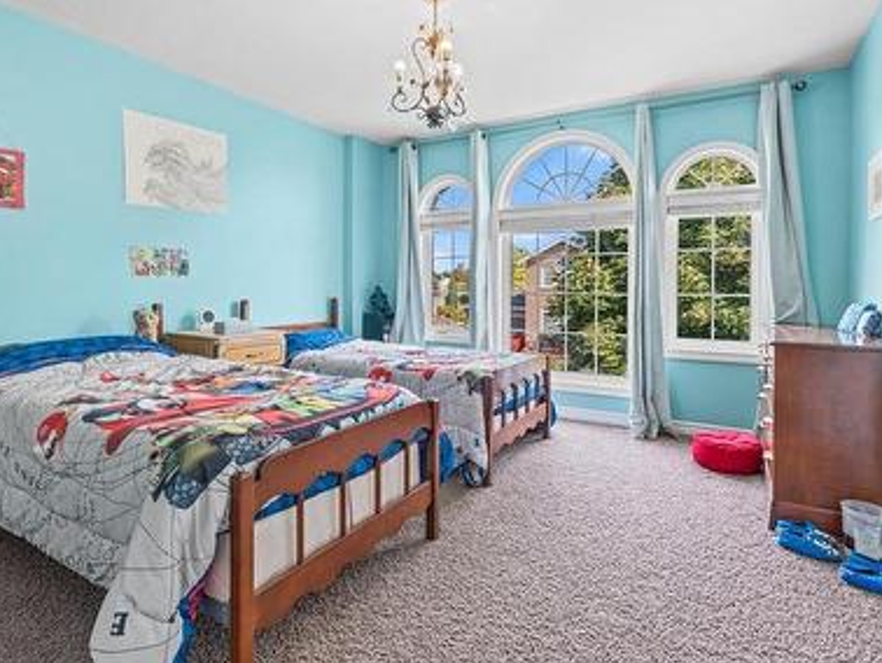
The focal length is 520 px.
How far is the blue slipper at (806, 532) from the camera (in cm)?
239.5
